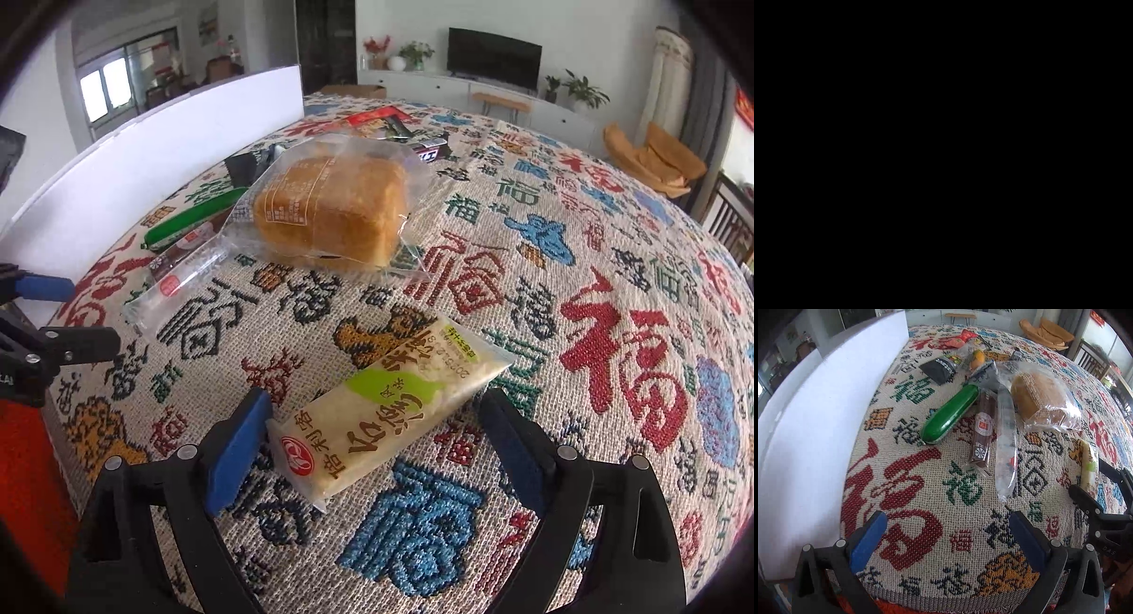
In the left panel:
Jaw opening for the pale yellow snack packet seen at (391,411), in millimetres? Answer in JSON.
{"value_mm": 32}

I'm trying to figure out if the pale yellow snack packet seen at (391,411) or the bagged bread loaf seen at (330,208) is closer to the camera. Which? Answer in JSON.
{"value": "pale yellow snack packet"}

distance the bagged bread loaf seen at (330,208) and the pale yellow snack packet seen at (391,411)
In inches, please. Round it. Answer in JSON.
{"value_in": 4}

